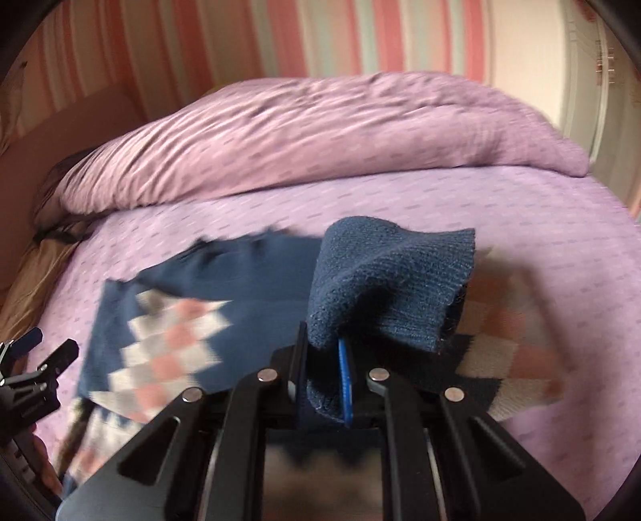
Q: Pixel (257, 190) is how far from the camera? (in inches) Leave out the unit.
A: 18.6
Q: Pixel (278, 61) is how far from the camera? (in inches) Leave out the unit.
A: 38.5
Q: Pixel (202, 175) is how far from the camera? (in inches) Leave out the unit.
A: 17.4
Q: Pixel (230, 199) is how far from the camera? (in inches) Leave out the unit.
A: 18.5
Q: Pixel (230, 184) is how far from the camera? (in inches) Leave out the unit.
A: 18.0
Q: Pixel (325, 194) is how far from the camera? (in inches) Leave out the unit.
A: 16.9
